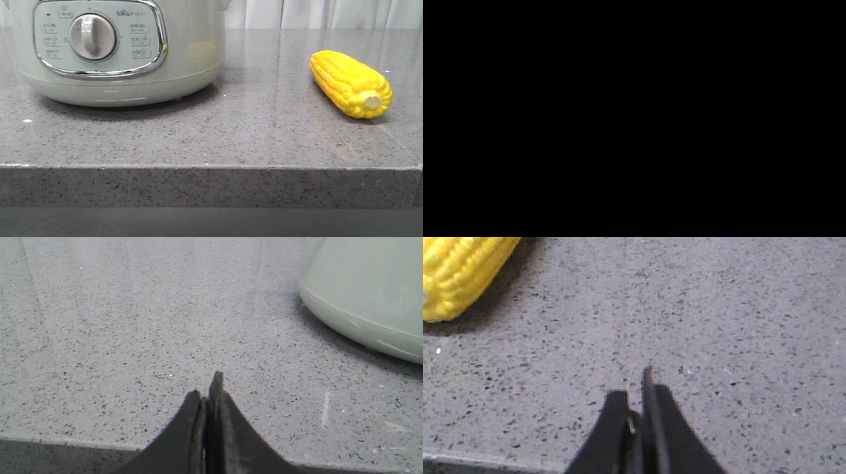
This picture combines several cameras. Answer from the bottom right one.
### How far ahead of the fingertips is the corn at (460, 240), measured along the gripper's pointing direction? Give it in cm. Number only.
14.2

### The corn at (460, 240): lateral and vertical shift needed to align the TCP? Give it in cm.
left 8.5, up 0.4

